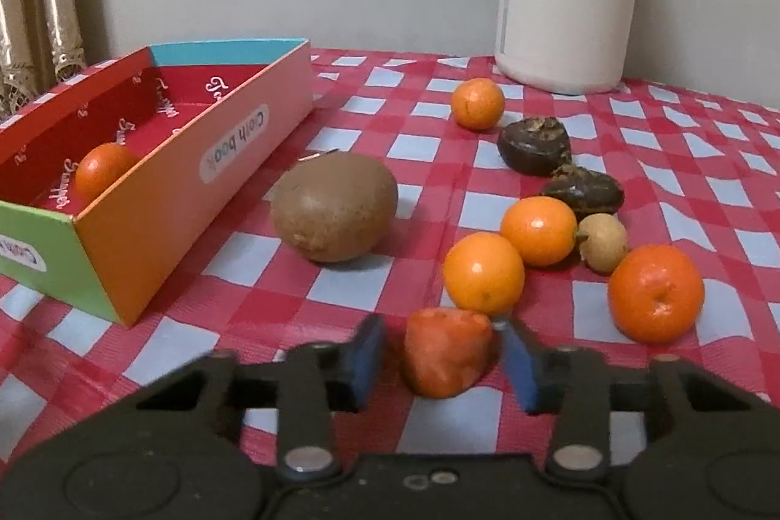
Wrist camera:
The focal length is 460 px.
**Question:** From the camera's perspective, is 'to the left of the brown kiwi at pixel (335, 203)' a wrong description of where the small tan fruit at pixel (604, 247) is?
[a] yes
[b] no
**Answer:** [a]

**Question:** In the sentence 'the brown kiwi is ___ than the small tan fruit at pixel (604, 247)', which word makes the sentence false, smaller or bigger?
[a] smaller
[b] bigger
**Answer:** [a]

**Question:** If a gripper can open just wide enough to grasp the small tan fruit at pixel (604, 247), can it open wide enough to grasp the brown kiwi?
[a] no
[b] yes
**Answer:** [a]

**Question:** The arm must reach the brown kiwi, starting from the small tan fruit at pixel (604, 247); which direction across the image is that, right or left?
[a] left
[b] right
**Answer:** [a]

